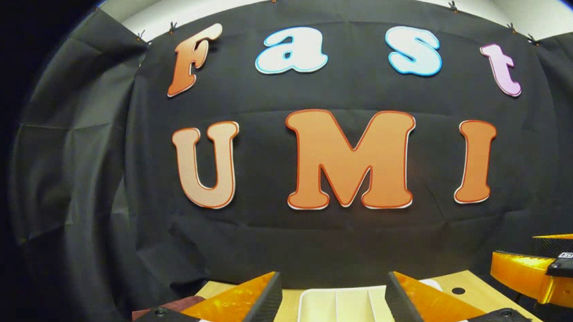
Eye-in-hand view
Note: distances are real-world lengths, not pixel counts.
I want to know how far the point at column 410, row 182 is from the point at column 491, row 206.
375 mm
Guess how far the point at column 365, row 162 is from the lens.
595 mm
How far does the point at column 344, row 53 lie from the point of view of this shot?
619 mm
